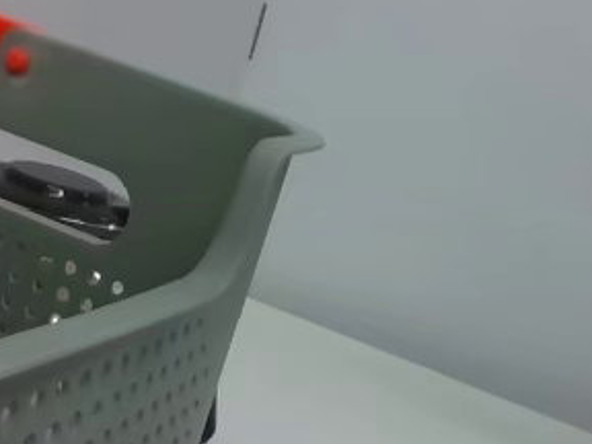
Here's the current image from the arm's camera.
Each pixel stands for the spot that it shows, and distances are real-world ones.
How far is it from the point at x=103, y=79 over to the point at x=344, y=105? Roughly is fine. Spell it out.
fifty-two centimetres
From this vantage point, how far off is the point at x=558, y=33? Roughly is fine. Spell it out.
eighty-nine centimetres
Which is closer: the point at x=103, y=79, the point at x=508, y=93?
the point at x=103, y=79
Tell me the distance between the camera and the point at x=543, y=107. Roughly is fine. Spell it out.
eighty-nine centimetres
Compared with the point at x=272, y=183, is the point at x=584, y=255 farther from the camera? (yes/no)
yes
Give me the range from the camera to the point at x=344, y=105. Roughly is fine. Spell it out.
ninety-four centimetres
